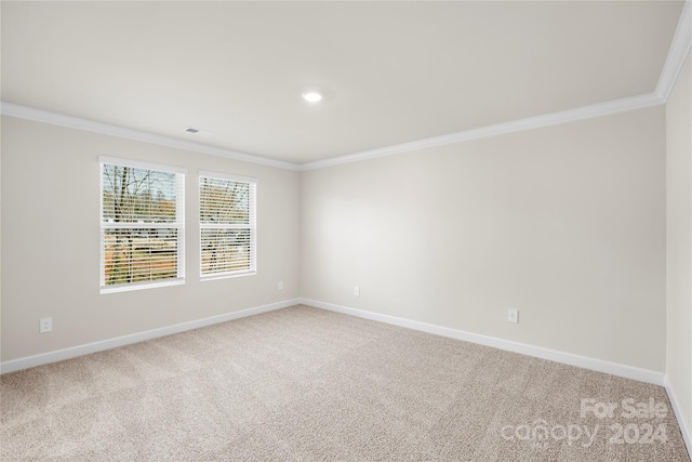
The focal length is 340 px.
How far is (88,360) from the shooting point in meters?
3.17

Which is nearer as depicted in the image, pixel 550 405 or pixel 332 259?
pixel 550 405

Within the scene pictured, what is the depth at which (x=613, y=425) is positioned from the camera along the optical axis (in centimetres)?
214

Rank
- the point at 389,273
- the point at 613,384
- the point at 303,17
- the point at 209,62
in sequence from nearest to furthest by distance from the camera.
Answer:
the point at 303,17, the point at 209,62, the point at 613,384, the point at 389,273

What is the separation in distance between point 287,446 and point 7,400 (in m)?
2.16

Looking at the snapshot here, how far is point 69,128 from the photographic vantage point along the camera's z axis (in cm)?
322

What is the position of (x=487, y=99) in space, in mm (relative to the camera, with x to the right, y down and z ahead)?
(1148, -1073, 2750)

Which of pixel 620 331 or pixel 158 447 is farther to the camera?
pixel 620 331

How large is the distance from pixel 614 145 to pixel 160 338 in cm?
486

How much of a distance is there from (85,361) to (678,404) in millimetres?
4700

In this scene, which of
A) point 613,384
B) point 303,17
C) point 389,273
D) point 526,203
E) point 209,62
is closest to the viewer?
point 303,17

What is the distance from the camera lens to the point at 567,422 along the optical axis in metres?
2.18

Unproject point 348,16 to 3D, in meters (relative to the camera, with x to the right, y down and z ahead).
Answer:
(0.01, -1.08, 1.70)

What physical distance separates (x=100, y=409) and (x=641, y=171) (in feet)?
14.6

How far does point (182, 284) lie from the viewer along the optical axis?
409 cm

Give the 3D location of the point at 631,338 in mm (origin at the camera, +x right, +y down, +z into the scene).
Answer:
(2359, 883, 2789)

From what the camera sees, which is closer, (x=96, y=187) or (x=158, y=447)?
(x=158, y=447)

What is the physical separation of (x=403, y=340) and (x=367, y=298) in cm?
101

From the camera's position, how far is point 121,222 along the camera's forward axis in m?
3.63

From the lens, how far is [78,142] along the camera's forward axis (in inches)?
129

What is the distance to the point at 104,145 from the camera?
3457mm

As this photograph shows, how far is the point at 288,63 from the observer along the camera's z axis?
2174 mm

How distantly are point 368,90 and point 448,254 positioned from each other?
2097mm
